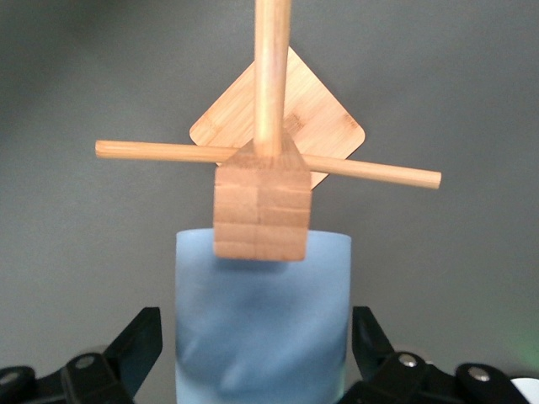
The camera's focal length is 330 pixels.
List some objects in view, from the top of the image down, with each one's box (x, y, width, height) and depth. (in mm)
1. wooden spatula: [214, 0, 98, 261]; 83 mm
2. wooden dowel: [253, 0, 38, 157]; 88 mm
3. square bamboo board: [189, 48, 176, 141]; 411 mm
4. wooden dowel: [95, 141, 346, 48]; 169 mm
5. blue cloth: [176, 229, 175, 175]; 124 mm

